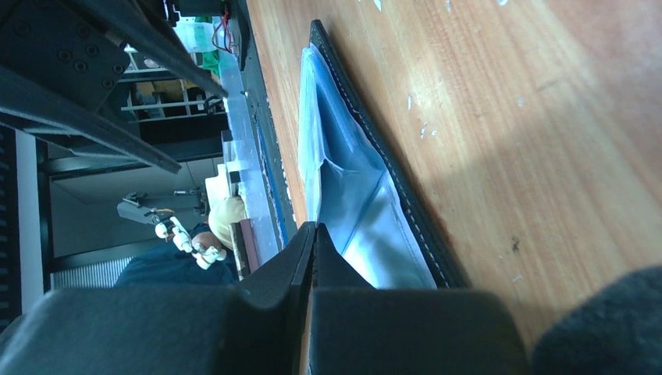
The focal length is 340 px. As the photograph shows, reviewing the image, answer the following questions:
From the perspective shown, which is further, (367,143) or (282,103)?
(282,103)

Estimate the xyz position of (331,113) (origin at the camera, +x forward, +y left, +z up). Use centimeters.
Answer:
(13.6, -0.1, 2.9)

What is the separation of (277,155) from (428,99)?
0.244m

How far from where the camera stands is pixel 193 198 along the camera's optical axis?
1103mm

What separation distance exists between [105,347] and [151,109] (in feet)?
19.322

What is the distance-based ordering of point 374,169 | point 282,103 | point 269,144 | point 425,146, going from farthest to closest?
point 269,144, point 282,103, point 374,169, point 425,146

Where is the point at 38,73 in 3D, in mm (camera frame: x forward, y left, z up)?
(157, 136, 53)

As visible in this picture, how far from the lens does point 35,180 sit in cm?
328.7

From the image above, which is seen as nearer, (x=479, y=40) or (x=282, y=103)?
(x=479, y=40)

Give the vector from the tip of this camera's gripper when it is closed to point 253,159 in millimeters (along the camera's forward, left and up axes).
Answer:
(353, 106, 58)

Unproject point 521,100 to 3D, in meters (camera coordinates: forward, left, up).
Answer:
(0.067, -0.039, 0.017)

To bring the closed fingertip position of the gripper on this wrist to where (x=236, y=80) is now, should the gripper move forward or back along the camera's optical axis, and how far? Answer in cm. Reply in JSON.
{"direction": "forward", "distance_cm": 36.2}

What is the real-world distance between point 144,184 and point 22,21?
4156 millimetres

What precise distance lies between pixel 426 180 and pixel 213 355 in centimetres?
8.4

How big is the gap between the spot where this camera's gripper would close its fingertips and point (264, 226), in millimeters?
382

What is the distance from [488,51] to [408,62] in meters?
0.031

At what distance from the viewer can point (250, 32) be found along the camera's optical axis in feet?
1.144

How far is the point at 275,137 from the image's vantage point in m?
0.322

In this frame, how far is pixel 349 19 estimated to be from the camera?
0.133 m

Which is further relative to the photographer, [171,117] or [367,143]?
[171,117]

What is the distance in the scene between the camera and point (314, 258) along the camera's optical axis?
104 mm

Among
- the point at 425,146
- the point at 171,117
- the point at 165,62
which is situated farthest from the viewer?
the point at 171,117

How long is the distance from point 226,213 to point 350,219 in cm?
80.0

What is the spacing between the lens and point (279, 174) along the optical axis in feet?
1.102

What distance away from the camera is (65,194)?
11.741 ft

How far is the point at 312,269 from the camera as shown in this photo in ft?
0.318

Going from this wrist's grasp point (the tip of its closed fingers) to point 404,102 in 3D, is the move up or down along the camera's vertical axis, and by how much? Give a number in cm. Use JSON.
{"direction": "up", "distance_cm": 4.6}
